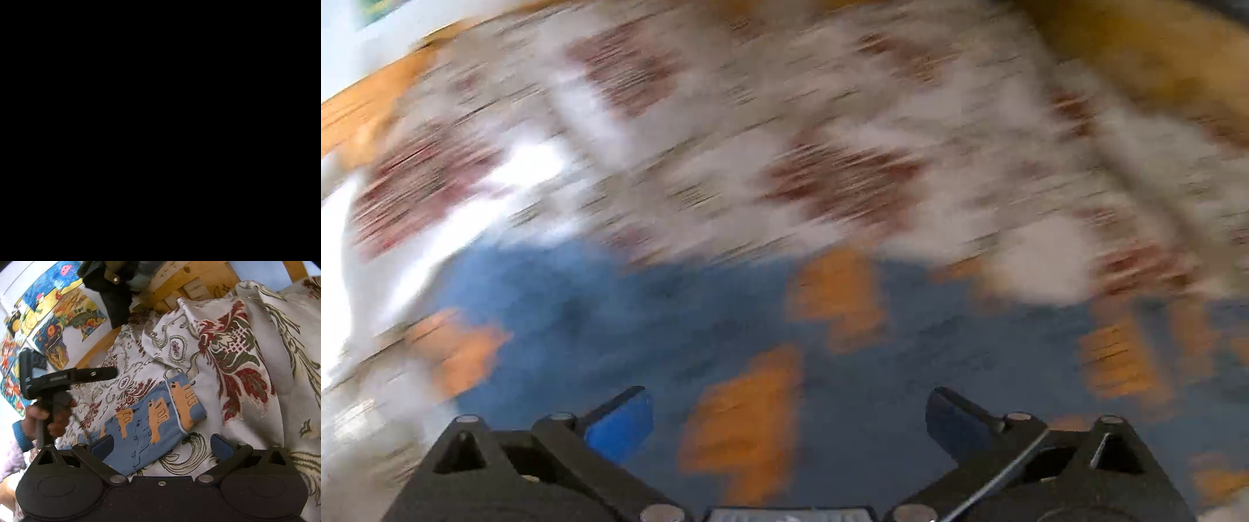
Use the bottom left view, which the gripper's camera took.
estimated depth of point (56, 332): 785 mm.
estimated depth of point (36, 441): 205 mm.
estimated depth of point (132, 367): 547 mm.
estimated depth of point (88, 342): 901 mm.
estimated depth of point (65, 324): 790 mm.
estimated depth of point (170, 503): 43 mm.
